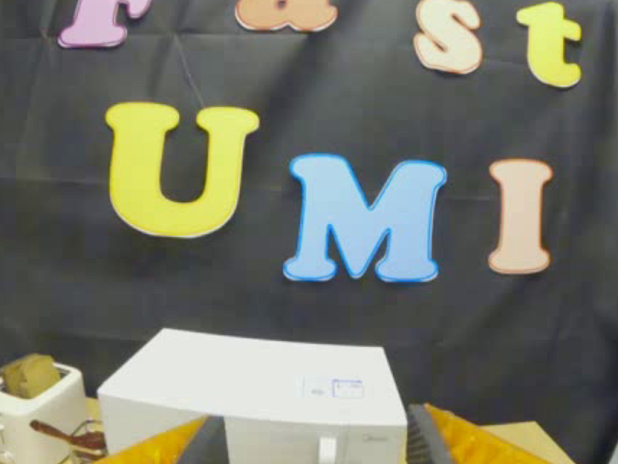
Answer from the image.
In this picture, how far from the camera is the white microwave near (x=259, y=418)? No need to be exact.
approximately 564 mm
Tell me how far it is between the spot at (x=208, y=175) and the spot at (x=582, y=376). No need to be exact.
approximately 1173 mm
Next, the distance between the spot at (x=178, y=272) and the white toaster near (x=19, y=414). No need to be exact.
approximately 522 mm
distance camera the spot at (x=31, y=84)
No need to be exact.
approximately 957 mm
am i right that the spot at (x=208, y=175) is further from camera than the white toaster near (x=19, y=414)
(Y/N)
Y
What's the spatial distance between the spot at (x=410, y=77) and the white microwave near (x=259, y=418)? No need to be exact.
approximately 928 mm
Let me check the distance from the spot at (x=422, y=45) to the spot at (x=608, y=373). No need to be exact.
approximately 1156 mm
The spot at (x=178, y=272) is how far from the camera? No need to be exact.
approximately 1014 mm
